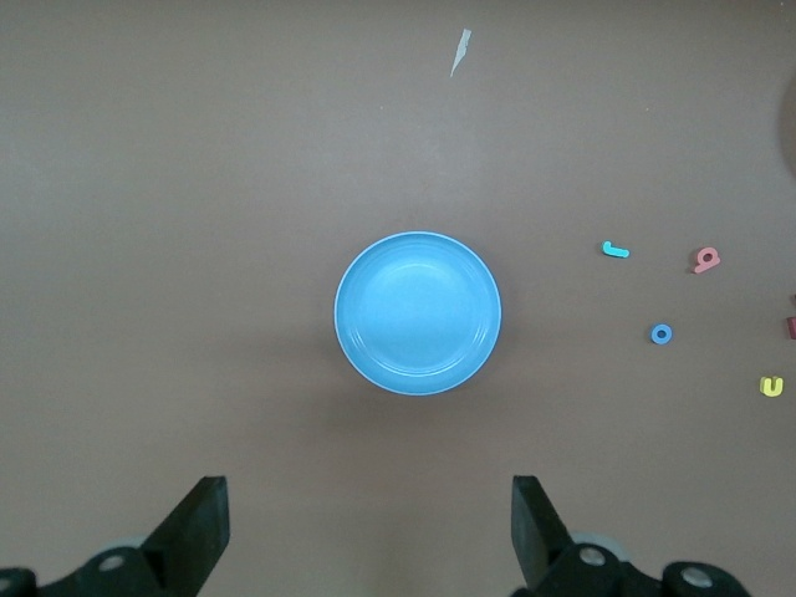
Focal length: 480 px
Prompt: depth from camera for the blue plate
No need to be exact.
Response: 587 millimetres

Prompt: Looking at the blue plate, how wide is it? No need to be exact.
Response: 196 millimetres

